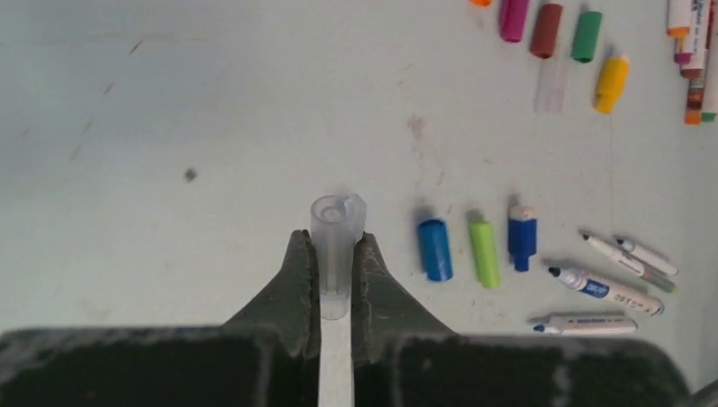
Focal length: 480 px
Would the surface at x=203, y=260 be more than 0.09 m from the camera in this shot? yes
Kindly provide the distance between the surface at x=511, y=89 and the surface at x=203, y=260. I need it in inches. 7.7 in
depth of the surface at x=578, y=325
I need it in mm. 334 mm
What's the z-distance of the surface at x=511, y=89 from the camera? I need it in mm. 281 mm
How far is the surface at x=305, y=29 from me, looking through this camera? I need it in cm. 21.2 cm
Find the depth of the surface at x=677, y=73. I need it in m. 0.368 m
